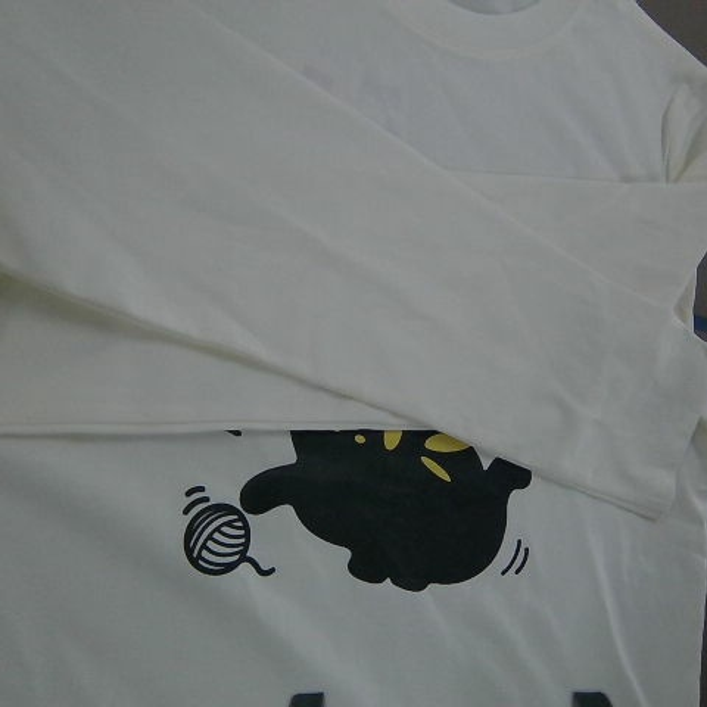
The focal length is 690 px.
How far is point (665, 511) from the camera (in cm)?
44.0
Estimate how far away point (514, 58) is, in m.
0.407
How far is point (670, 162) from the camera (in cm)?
46.3
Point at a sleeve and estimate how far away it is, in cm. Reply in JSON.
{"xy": [192, 192], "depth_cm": 31.4}
